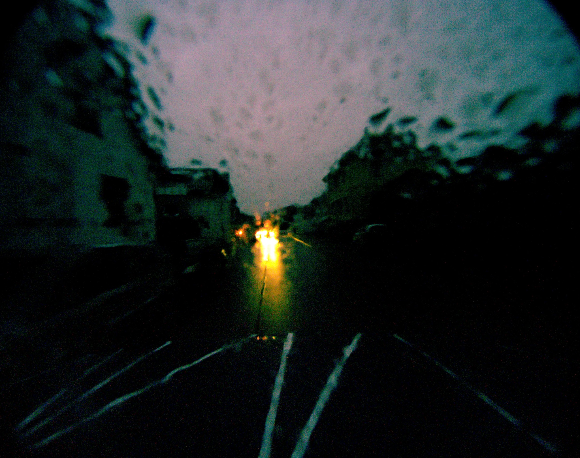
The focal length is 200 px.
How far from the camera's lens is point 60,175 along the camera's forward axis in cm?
518

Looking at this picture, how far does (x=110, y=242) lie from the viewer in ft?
22.1

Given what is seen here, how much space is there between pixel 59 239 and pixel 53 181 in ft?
4.68

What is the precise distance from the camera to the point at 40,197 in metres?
4.72

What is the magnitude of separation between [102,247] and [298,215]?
209ft

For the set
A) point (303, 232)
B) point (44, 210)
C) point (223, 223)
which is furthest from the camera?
point (303, 232)

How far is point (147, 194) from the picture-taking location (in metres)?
8.96

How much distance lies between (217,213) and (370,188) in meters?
18.3

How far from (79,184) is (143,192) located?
2981mm

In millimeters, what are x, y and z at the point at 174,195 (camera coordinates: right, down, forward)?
(-13804, -4209, 24134)

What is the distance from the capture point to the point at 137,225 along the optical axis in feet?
26.8

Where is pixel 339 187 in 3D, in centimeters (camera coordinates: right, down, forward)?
(512, -462, 2159)

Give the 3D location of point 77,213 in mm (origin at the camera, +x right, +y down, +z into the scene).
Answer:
(-5870, -503, 5603)

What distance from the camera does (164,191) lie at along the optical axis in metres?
24.4

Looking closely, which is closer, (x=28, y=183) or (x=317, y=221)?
(x=28, y=183)

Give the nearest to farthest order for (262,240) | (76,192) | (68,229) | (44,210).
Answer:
(44,210) → (68,229) → (76,192) → (262,240)

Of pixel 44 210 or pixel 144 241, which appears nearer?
pixel 44 210

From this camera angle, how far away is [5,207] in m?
4.08

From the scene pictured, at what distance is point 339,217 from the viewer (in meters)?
22.5

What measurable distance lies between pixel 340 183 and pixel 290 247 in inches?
357

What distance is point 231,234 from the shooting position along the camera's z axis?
30.7 meters

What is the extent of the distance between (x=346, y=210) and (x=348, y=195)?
149 cm

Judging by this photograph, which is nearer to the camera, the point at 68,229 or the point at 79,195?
the point at 68,229
